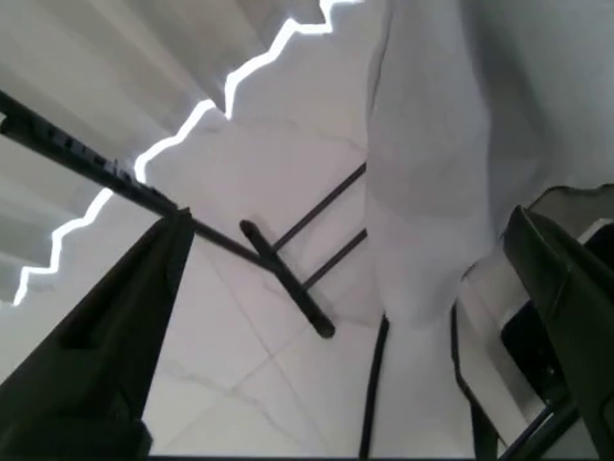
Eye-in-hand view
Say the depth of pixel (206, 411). 105.0 cm.
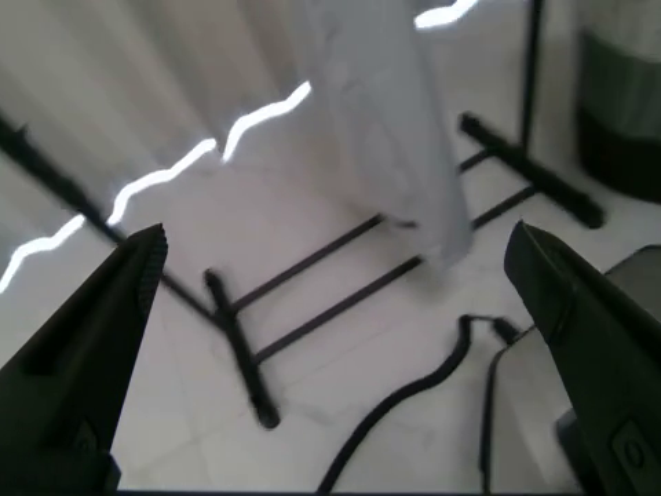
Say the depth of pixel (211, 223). 116.8 cm.
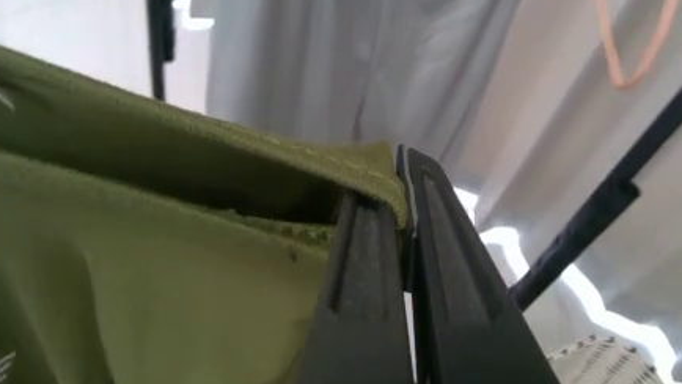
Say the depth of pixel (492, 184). 135.3 cm.
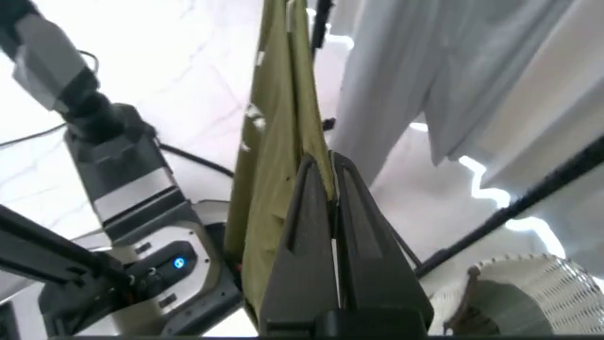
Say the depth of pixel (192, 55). 157.5 cm.
